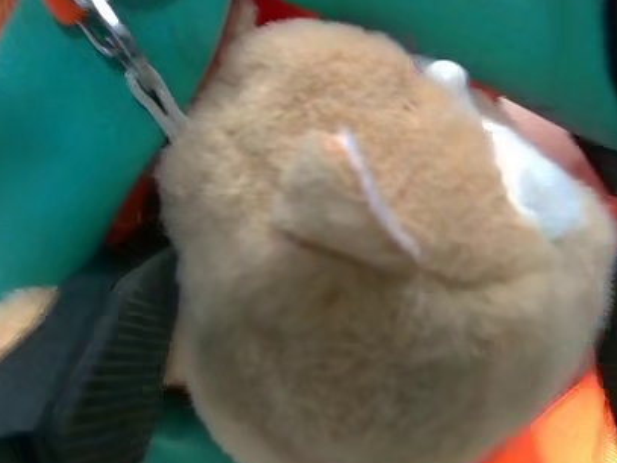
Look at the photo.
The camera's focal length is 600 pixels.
What's the depth to the surface at <229, 457> in mm?

101

Locate a plush toy with one point.

<384, 264>

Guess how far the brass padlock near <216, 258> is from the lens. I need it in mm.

not found

How far is the surface at <557, 245> from where the picture was taken in mm?

77

